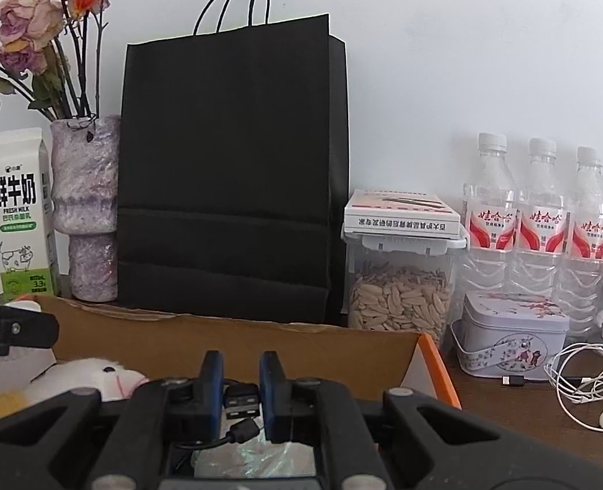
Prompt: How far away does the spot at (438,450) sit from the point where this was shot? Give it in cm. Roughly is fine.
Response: Approximately 6 cm.

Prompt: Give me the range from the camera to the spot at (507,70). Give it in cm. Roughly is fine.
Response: Approximately 43 cm.

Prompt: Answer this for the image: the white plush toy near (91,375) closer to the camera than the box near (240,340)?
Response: Yes.

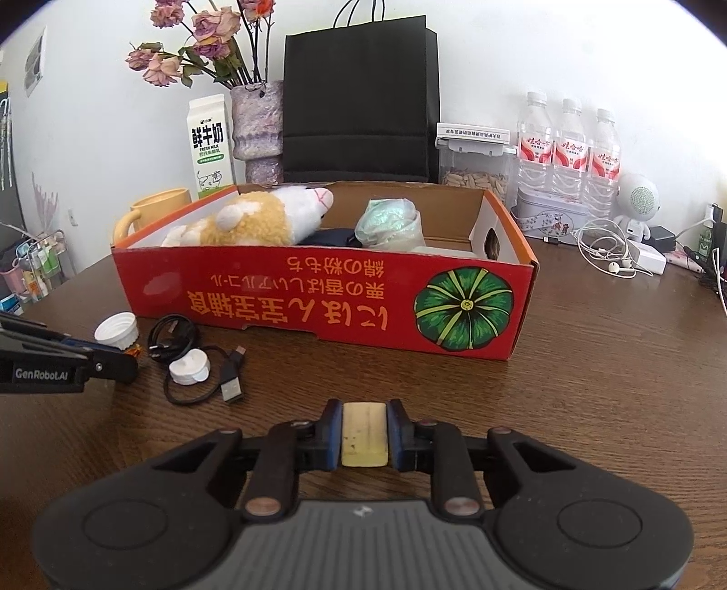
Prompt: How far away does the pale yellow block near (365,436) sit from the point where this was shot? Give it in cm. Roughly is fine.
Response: Approximately 12 cm.

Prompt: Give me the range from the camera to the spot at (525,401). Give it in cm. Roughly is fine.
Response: Approximately 18 cm.

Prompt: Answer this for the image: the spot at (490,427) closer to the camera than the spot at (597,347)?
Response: Yes.

